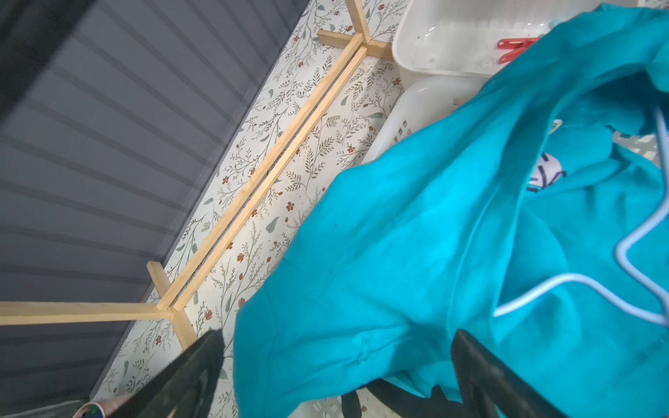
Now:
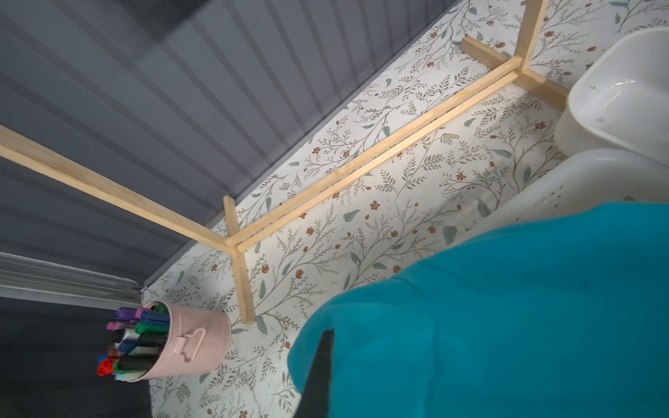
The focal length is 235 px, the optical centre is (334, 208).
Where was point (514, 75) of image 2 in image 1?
[364, 49]
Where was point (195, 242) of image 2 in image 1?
[131, 324]
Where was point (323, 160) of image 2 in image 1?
[234, 185]
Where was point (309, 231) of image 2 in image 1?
[240, 257]
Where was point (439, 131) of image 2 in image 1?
[324, 118]
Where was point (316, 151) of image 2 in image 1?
[225, 180]
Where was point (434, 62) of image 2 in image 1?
[303, 61]
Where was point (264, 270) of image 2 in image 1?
[208, 316]
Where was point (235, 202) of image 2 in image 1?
[163, 264]
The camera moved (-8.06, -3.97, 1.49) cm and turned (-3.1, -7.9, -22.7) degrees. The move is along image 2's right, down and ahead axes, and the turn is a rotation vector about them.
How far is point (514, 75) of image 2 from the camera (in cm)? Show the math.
Match in image 1: (364, 49)
Lens distortion: small, but non-square pixels can throw off triangulation
Depth ~ 39.9 cm
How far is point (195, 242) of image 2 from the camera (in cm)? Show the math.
Match in image 1: (131, 324)
Lens distortion: small, but non-square pixels can throw off triangulation
Depth ~ 52.6 cm
